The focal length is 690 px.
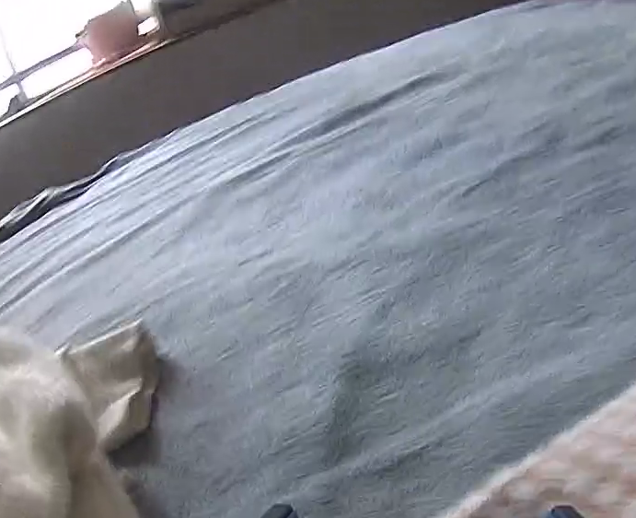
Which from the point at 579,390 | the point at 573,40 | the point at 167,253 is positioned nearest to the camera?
the point at 579,390

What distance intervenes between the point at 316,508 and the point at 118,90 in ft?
5.211

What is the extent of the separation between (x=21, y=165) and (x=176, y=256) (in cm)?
129.4

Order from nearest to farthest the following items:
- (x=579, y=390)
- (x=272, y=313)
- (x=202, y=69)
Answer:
(x=579, y=390)
(x=272, y=313)
(x=202, y=69)

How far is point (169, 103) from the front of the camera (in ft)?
5.513

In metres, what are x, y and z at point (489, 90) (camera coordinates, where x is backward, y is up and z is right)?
(-0.586, 0.153, 0.148)

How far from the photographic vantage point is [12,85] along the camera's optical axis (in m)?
2.092

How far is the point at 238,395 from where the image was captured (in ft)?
0.960

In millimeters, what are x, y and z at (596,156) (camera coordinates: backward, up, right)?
(-385, 66, 165)

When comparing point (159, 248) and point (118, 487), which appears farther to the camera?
point (159, 248)

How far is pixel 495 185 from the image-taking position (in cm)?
39.4

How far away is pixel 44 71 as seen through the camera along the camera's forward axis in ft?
6.954

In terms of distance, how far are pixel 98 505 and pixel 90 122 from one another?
1519 mm

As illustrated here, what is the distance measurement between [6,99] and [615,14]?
6.366ft

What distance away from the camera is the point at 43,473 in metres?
0.254

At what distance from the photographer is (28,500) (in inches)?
9.29

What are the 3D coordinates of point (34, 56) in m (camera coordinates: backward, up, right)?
(-2.159, 0.714, -0.988)

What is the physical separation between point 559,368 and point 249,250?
9.71 inches

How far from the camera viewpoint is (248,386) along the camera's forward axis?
0.969 ft

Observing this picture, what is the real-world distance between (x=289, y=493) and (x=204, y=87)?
5.218 ft

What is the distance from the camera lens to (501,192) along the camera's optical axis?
0.382 m

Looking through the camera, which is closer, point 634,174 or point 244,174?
point 634,174

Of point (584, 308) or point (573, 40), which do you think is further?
point (573, 40)
